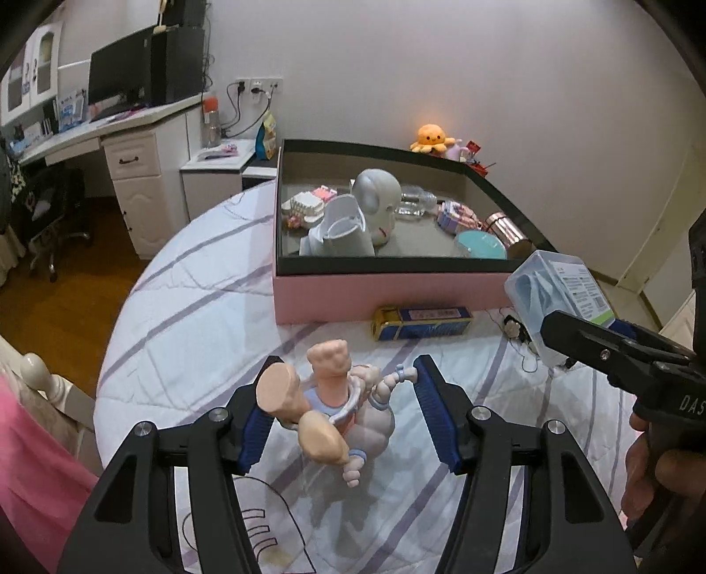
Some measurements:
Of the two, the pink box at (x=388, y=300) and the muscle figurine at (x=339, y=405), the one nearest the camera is the muscle figurine.
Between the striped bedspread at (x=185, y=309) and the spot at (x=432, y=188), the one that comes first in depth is the striped bedspread at (x=185, y=309).
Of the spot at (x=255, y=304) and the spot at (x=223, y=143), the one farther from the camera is the spot at (x=223, y=143).
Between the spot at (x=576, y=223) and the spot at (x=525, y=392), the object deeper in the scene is the spot at (x=576, y=223).
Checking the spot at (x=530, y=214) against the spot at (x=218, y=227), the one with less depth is the spot at (x=218, y=227).
